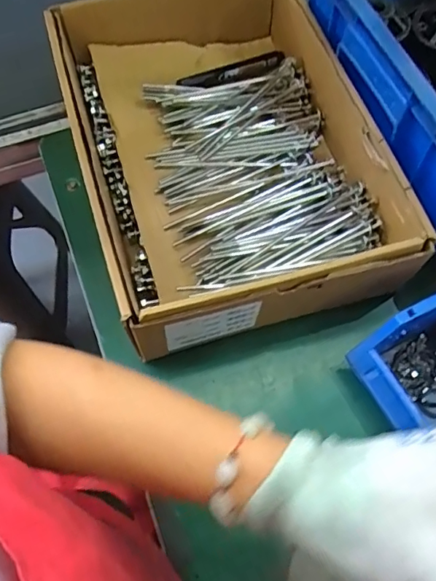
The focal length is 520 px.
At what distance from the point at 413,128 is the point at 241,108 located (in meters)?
0.182

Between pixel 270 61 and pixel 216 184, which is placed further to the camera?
pixel 270 61

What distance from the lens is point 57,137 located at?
0.599 m

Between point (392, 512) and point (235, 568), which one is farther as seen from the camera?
point (235, 568)

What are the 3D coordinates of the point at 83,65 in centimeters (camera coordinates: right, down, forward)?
(-14.8, -24.6, 58.0)

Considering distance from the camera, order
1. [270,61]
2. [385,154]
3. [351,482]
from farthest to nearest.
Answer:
1. [270,61]
2. [385,154]
3. [351,482]

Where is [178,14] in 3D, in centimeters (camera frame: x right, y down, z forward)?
(-4.5, -31.1, 59.7)

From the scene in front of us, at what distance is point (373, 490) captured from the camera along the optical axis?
22.5 cm

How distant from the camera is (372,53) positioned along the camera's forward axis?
0.470 m

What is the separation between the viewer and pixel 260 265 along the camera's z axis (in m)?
0.470

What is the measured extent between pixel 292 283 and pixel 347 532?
0.743ft

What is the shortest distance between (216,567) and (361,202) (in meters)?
0.345

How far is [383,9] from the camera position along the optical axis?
1.732ft

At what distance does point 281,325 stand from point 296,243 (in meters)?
0.077

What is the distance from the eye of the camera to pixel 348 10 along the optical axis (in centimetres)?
48.2

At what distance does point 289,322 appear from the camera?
0.492m

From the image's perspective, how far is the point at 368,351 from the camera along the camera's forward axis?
438 millimetres

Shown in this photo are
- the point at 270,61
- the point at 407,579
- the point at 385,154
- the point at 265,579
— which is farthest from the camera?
the point at 270,61

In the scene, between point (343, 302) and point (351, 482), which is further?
point (343, 302)

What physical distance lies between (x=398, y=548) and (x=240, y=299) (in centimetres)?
23.0

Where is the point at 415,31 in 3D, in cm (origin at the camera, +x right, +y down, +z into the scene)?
(20.2, -26.4, 53.9)

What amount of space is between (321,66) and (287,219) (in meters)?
0.187

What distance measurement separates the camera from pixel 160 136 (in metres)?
0.533
